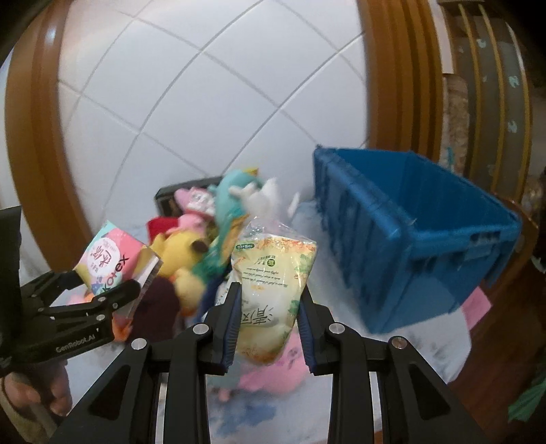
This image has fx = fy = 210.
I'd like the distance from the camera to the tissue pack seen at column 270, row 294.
10.2 cm

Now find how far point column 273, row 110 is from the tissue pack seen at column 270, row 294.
84.9 cm

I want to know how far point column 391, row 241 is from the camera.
23.5 cm

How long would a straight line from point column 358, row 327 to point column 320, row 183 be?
42.1 cm

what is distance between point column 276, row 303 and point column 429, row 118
118.6 cm

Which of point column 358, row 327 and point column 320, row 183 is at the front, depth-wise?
point column 358, row 327

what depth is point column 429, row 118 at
70.7 cm

